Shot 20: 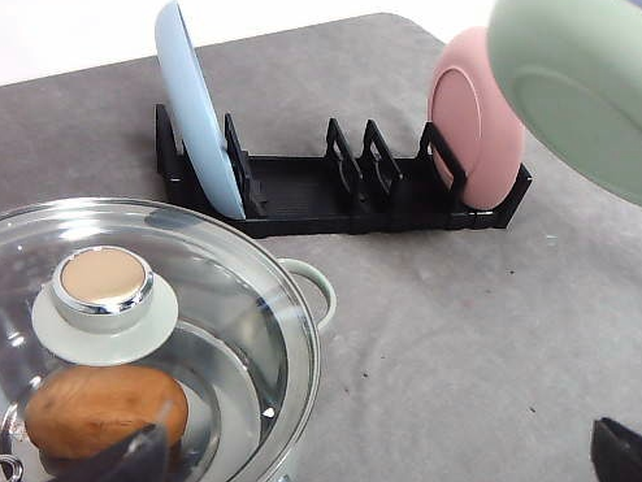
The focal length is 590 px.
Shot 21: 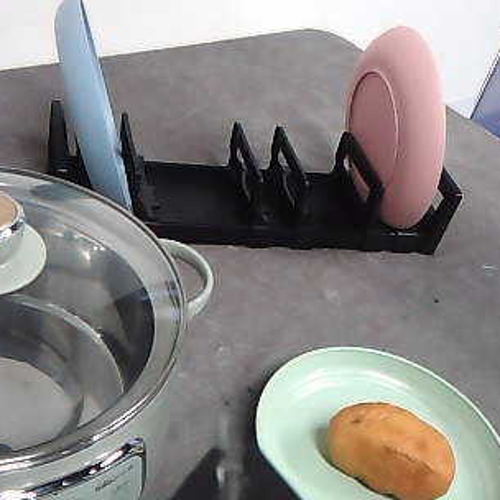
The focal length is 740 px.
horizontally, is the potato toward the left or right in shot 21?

Right.

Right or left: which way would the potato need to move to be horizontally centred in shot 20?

Right.

